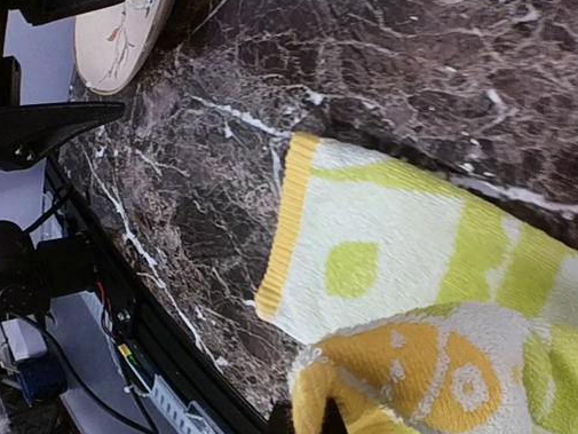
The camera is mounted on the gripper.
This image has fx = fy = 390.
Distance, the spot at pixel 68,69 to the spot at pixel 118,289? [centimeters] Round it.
approximately 31 centimeters
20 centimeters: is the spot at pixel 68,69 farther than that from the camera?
yes
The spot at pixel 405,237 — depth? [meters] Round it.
approximately 0.17 meters
